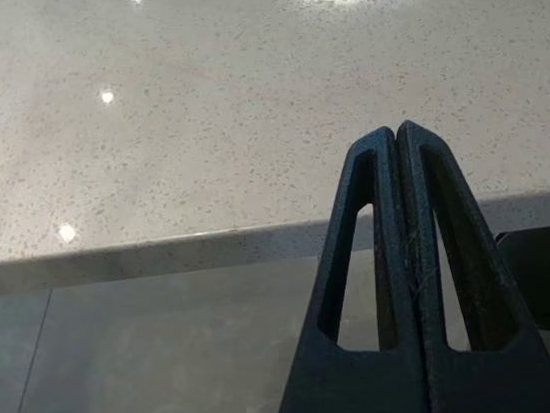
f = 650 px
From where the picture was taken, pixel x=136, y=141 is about 1.5 ft away.
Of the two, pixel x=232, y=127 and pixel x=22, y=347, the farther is pixel x=22, y=347.
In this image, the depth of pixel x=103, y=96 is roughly 1.7 ft.
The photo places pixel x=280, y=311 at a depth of 4.2 ft.
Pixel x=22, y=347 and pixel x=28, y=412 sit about 0.5 ft from each other.
